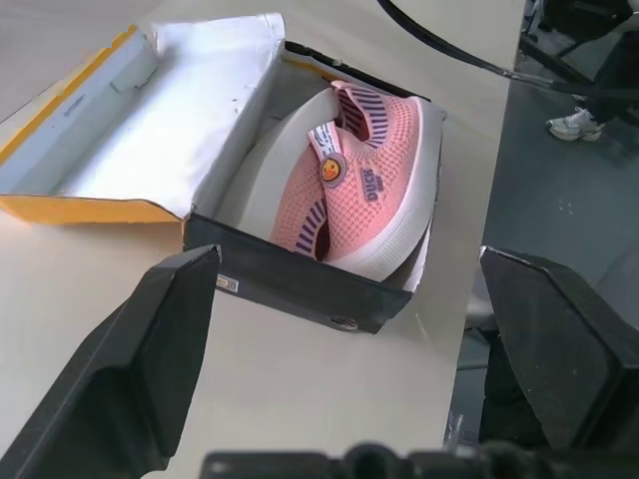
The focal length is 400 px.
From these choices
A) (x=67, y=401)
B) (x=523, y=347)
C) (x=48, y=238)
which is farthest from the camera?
(x=48, y=238)

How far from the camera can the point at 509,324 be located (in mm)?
91

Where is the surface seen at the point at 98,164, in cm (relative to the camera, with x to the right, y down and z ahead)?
(-13.3, -4.6, 23.5)

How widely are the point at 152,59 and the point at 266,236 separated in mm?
165

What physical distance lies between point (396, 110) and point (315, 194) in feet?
0.27

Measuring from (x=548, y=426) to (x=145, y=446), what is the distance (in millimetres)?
74

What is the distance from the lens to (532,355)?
8.0 cm

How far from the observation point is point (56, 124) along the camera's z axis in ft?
0.75

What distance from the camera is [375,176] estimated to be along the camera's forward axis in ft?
0.80

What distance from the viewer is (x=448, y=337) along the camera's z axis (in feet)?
0.89

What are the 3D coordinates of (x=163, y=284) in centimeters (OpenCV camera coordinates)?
(-2.9, 0.8, 7.3)

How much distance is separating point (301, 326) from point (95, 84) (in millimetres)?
201

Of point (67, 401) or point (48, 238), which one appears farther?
point (48, 238)

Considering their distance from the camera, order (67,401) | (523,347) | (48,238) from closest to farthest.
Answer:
1. (67,401)
2. (523,347)
3. (48,238)

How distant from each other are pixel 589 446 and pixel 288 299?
179 millimetres

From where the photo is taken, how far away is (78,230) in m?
0.23

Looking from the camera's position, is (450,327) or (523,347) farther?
(450,327)

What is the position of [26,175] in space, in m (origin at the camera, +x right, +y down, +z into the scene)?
(-0.162, -0.036, 0.215)

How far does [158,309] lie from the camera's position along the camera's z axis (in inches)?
2.65

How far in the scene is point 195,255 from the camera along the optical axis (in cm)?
9.0

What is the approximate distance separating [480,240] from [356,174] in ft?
0.45

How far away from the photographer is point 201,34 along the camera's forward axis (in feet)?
0.94
